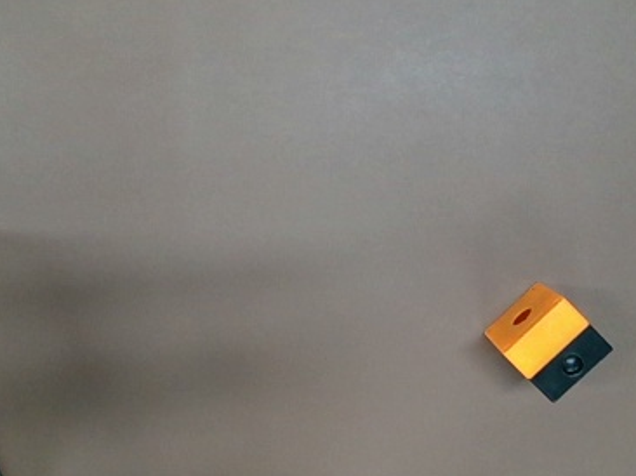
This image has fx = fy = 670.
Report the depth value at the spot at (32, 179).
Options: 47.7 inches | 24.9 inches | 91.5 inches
24.9 inches

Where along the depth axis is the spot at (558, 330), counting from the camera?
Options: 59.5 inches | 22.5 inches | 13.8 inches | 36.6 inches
22.5 inches

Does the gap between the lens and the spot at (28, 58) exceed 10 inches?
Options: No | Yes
Yes

